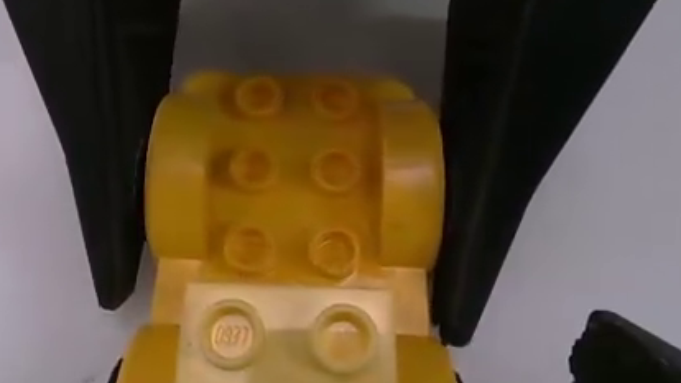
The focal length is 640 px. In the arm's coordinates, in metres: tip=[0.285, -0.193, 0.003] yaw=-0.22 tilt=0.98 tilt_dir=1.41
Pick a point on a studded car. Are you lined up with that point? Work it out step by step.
Studded car: at (288, 341)
Spot straight below the gripper: (275, 347)
Error right in the picture ≈ 0.002 m
Error up in the picture ≈ 0.000 m
Picture right, in the arm's axes = (cos(yaw), sin(yaw)) = (cos(-0.22), sin(-0.22)) = (0.976, -0.218)
Picture up, in the arm's axes = (-sin(yaw), cos(yaw)) = (0.218, 0.976)
Move = error right × picture right + error up × picture up = 0.002 × (0.976, -0.218) + 0.000 × (0.218, 0.976) = (0.002, 0.000) m
Target = tip + move = (0.285, -0.193) + (0.002, 0.000) = (0.287, -0.193) m
Length of the move = √(0.002² + 0.000²) = 0.002 m
Lined up (within 0.02 m)? 0.002 < 0.02, so yes
